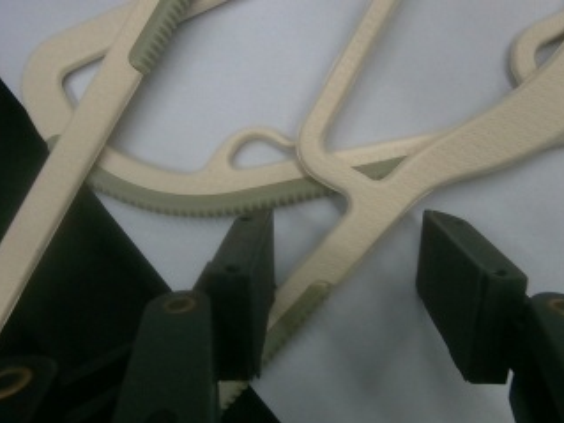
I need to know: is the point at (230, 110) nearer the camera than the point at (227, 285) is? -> No.
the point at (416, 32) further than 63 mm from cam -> Yes.
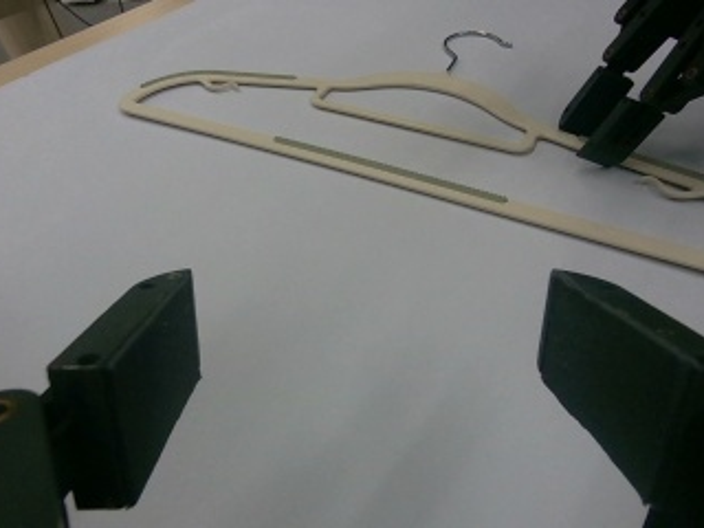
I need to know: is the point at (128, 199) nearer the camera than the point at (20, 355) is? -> No.
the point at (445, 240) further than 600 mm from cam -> No.
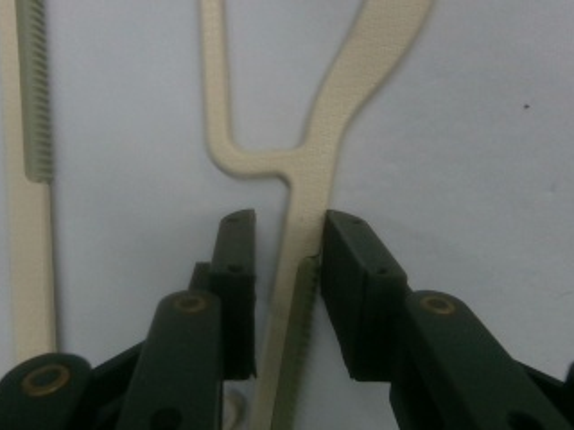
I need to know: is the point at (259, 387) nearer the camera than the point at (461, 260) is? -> Yes.
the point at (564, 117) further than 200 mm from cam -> No.
